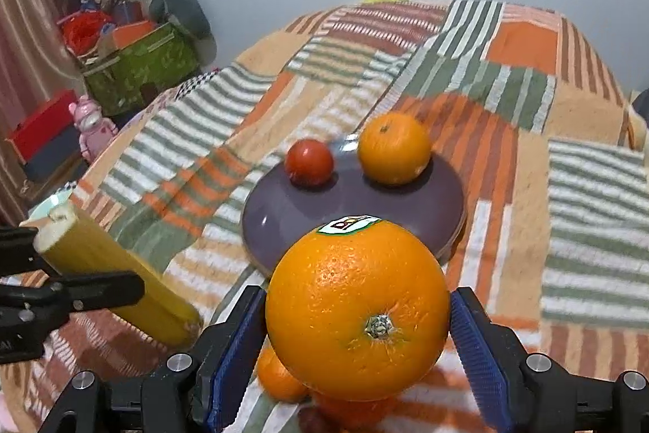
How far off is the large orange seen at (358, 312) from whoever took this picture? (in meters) Its depth is about 0.093 m.
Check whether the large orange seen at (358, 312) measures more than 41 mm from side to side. yep
